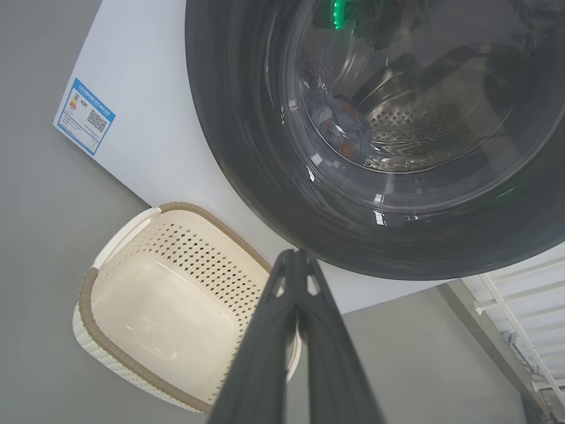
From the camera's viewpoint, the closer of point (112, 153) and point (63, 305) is point (63, 305).
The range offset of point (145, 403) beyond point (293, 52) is 61 mm.
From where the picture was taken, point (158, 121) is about 406 mm away.
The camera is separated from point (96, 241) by 428 mm.
